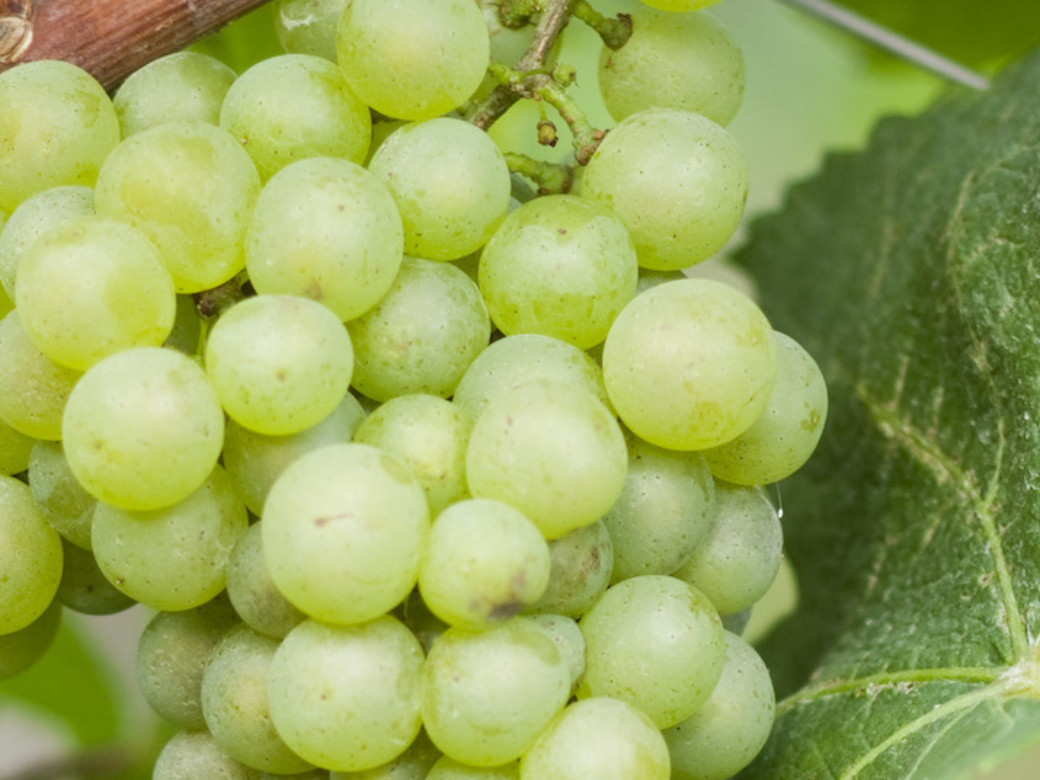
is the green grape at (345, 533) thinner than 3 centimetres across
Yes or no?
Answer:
yes
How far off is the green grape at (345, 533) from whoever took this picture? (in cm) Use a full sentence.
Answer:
The green grape at (345, 533) sits 23.0 centimetres from the camera.
